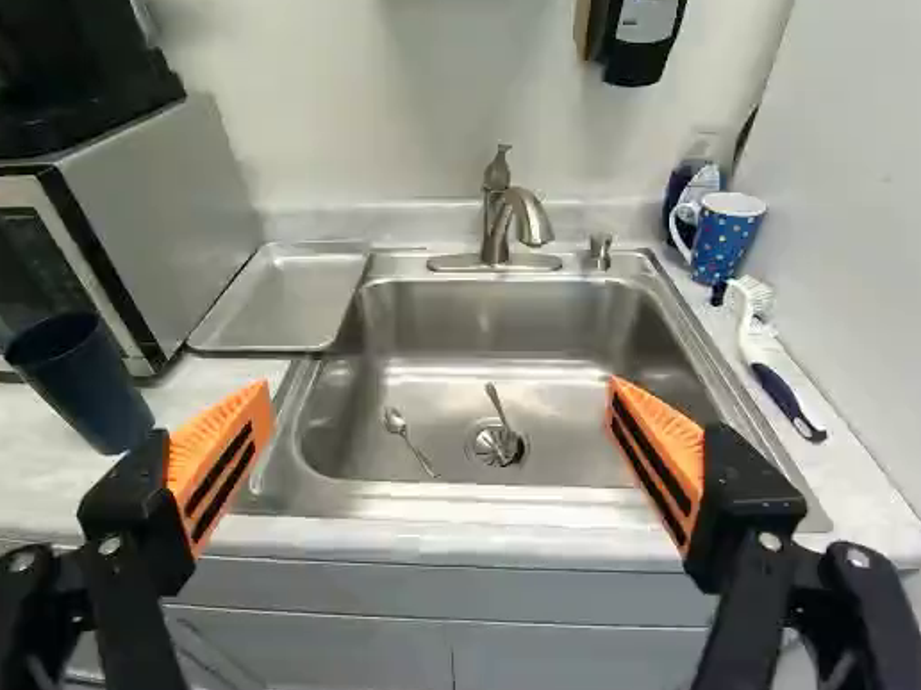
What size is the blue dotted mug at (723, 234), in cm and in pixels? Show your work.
Real span ≈ 12.5 cm
Opposite edges: (709, 195), (736, 267)
Span in the image = √((736 − 709)² + (267 − 195)²) = 77 px
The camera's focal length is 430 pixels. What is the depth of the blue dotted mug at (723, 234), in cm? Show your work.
Distance from the camera = focal length × real span / span in the image = 430 × 12.5 / 77 = 69.8 cm
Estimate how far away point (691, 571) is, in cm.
11.9
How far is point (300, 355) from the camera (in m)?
0.65
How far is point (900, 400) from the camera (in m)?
0.43
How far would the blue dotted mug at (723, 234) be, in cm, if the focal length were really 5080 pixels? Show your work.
Distance from the camera = focal length × real span / span in the image = 5080 × 12.5 / 77 = 824.7 cm
